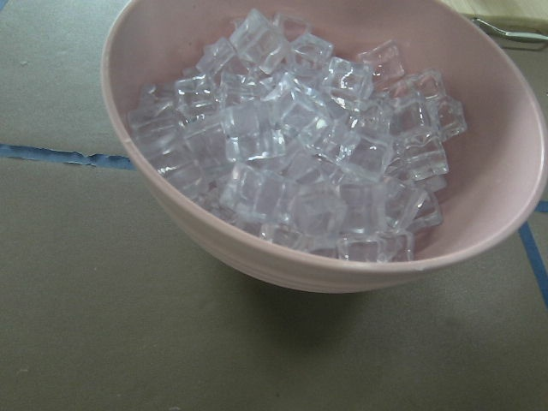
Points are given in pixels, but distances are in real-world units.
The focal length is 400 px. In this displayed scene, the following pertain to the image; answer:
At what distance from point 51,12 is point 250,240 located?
307 millimetres

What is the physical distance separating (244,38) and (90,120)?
0.390 ft

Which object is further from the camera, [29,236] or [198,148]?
[29,236]

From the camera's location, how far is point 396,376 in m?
0.208

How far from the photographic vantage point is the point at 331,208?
17.8 centimetres

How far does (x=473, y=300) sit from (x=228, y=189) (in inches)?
6.60

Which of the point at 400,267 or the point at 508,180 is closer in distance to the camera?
the point at 400,267

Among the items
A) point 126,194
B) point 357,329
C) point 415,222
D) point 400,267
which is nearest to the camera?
point 400,267

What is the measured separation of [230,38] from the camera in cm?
23.2

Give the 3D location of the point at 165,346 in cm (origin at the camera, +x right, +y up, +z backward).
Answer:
(-5.4, -6.9, -19.8)

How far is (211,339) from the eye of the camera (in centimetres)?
20.3

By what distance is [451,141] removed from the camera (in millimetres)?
226

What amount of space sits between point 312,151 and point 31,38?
0.815 ft

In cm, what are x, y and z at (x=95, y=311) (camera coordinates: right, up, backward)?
(-9.1, -5.2, -20.2)

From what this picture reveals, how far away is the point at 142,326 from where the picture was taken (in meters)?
0.201

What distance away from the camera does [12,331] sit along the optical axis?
191 mm

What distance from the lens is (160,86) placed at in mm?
205

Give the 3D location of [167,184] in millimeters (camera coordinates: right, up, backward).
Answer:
(-36, 8, -135)

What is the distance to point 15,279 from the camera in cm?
20.4

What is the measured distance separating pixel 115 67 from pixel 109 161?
94 millimetres

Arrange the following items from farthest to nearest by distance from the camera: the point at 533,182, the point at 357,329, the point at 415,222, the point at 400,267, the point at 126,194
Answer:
the point at 126,194 → the point at 357,329 → the point at 415,222 → the point at 533,182 → the point at 400,267

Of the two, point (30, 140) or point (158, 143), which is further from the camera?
point (30, 140)

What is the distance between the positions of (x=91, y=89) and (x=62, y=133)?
4.3 centimetres
